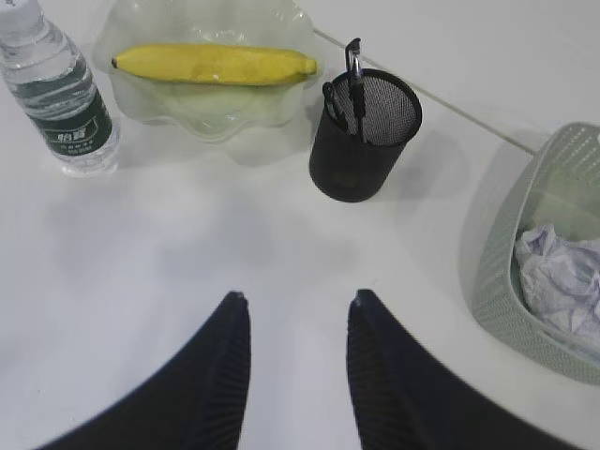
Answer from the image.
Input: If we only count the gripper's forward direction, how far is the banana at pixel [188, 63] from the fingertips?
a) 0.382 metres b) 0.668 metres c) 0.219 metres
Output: a) 0.382 metres
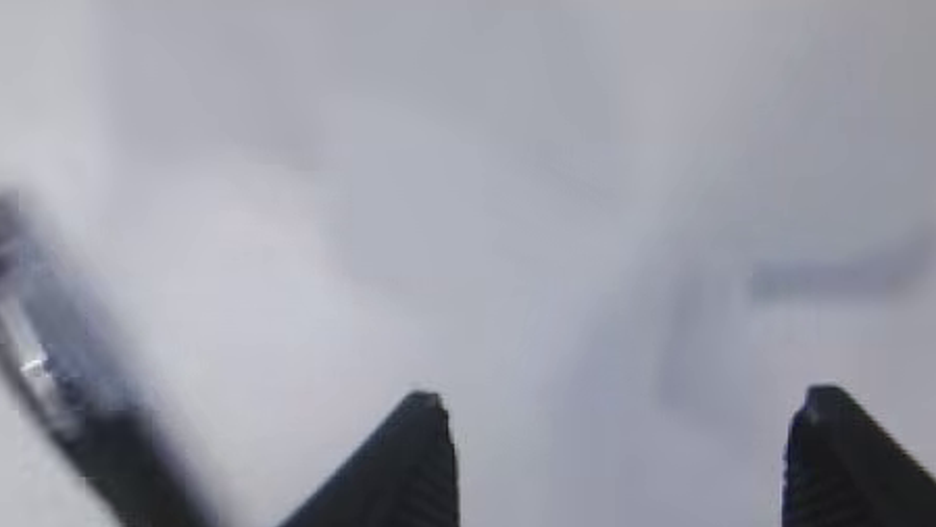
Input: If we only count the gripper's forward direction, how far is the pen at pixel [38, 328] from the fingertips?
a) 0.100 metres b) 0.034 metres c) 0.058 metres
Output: b) 0.034 metres
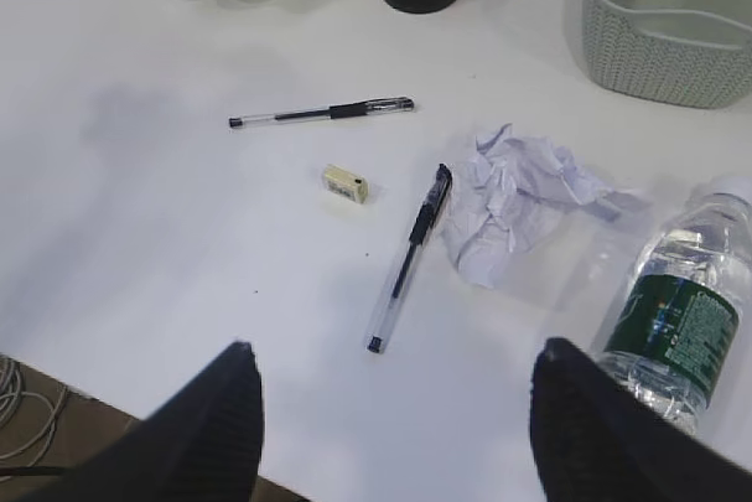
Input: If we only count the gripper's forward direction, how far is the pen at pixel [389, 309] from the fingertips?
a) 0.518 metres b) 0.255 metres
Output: b) 0.255 metres
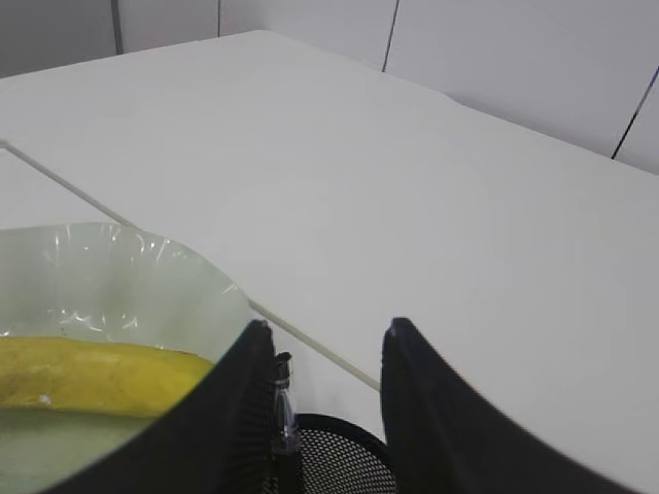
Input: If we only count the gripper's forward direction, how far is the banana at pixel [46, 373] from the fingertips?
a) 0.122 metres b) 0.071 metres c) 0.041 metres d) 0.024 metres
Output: a) 0.122 metres
